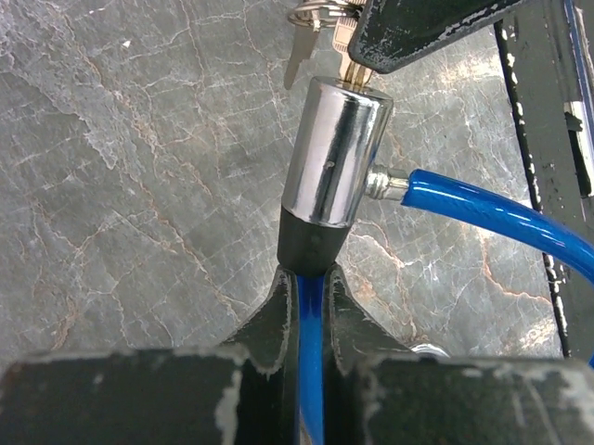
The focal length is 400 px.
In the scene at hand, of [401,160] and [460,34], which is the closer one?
[460,34]

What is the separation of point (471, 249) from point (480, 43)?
0.134 meters

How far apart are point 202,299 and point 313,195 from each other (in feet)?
0.393

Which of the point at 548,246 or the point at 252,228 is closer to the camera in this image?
the point at 548,246

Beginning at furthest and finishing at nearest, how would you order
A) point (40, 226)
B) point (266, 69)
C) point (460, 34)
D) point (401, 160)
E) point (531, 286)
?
point (531, 286)
point (401, 160)
point (266, 69)
point (40, 226)
point (460, 34)

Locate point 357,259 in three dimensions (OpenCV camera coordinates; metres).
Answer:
(0.036, 0.021, 0.233)

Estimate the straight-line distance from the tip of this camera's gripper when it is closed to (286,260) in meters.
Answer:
0.024

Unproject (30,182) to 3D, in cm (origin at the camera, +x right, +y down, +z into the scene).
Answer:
(-12.3, -1.9, 19.0)

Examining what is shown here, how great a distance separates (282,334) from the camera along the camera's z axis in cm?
8.6

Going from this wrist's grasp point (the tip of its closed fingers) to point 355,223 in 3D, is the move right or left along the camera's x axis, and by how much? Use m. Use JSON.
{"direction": "right", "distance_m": 0.028}

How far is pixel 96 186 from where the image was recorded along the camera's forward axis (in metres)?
0.198

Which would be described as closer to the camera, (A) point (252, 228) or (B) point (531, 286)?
(A) point (252, 228)

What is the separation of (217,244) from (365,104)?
0.131m

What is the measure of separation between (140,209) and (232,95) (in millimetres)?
76

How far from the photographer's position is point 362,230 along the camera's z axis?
0.766 ft

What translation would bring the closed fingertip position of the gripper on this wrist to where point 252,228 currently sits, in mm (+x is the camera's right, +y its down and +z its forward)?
(-29, -16, 68)

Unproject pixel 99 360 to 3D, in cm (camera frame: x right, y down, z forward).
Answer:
(-1.7, 1.2, 3.5)

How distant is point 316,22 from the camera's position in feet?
0.370

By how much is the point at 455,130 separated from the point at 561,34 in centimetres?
11.4

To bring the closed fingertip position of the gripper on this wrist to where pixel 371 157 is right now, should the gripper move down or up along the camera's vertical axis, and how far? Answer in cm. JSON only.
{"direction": "up", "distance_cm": 3.8}

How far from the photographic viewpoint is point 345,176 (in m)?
0.111

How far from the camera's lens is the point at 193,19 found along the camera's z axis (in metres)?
0.208

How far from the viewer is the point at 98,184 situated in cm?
19.8

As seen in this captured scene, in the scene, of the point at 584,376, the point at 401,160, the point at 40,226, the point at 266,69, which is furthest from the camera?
the point at 401,160

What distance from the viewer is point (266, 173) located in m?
0.219

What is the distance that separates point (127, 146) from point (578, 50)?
0.303 metres

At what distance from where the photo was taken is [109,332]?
7.86 inches
